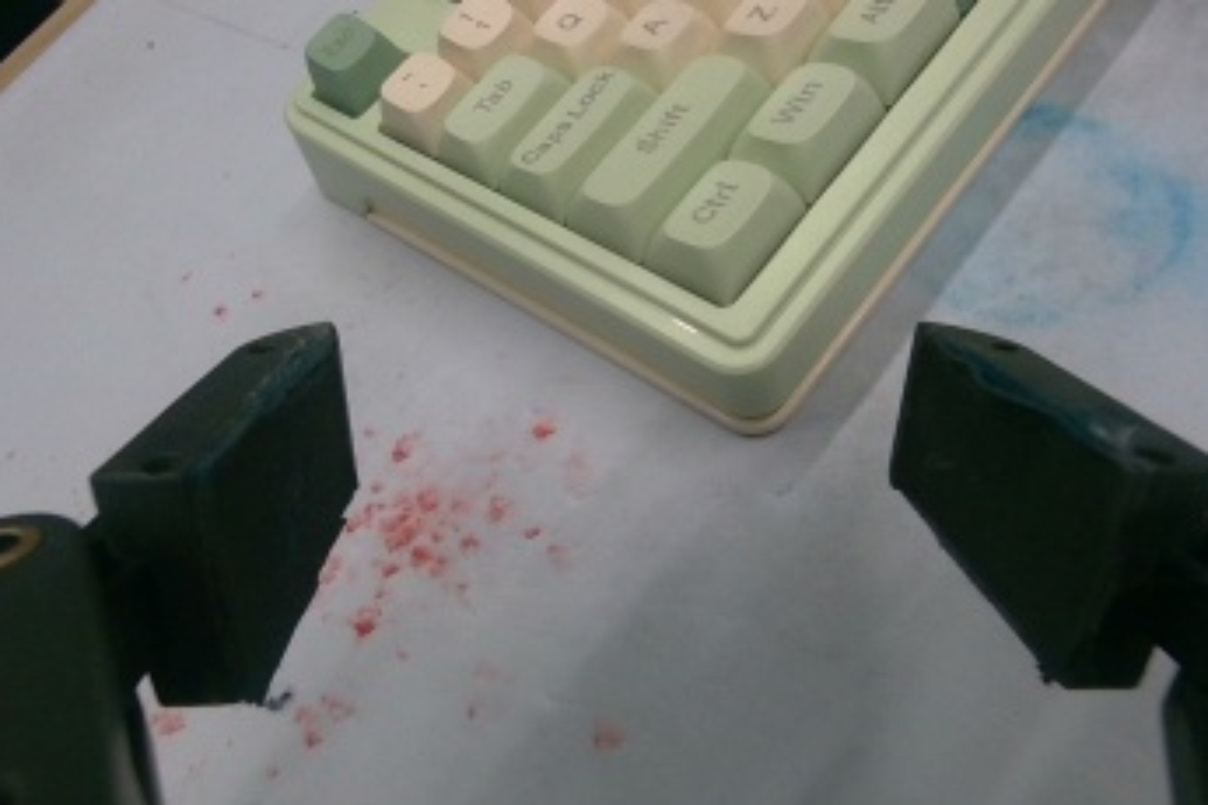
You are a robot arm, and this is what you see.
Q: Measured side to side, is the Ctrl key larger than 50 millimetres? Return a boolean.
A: False
